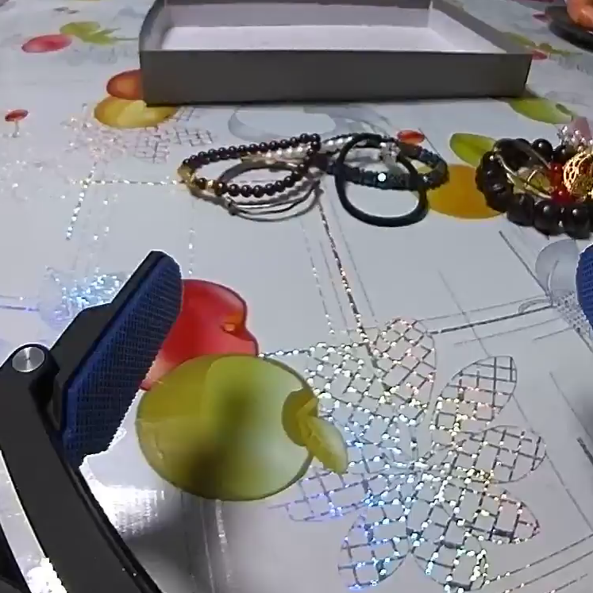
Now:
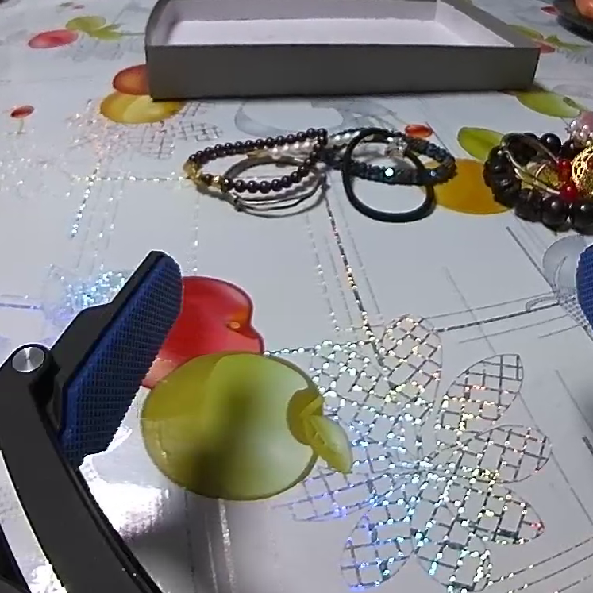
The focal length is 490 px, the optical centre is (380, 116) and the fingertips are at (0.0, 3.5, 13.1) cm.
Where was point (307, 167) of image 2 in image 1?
[300, 172]
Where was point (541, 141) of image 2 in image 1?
[532, 147]
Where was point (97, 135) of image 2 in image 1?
[92, 139]
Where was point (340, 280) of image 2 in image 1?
[335, 283]
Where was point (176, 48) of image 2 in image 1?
[170, 53]
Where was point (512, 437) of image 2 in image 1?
[506, 437]
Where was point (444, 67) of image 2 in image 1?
[436, 74]
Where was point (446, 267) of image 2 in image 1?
[439, 271]
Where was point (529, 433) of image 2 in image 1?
[524, 434]
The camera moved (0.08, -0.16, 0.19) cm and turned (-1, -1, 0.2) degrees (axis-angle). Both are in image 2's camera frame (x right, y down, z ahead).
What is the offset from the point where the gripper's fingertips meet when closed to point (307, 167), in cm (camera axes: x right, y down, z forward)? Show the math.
Match in image 1: (300, 172)
Lens distortion: small
With the camera's turn undone = (300, 172) rotated by (1, 1, -0.2) degrees = (309, 163)
Shift in y = 163 - 167 = -4 px, too small to triangulate
Estimated depth: about 23.1 cm
Right of the camera = (x - centre x) * depth / focal length = (307 - 380) * 23.1 / 490 = -3.4 cm
Down from the camera = (y - centre y) * depth / focal length = (167 - 116) * 23.1 / 490 = 2.4 cm
Offset = (right, down, depth) - fingertips = (-3.4, 2.4, 23.1) - (0.0, 3.5, 13.1) = (-3.4, -1.1, 10.0) cm
If I closed now, would that point be between the fingertips? no
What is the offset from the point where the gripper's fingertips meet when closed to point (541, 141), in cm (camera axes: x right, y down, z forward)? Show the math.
Match in image 1: (532, 147)
Lens distortion: small
With the camera's turn undone = (532, 147) rotated by (1, 1, -0.2) degrees = (541, 138)
Shift in y = 138 - 141 = -3 px, too small to triangulate
Estimated depth: about 28.3 cm
Right of the camera: about 9.6 cm
Down from the camera: about 1.5 cm
Offset = (right, down, depth) - fingertips = (9.6, 1.5, 28.3) - (0.0, 3.5, 13.1) = (9.6, -2.0, 15.2) cm
If I closed now, would that point be between the fingertips? no
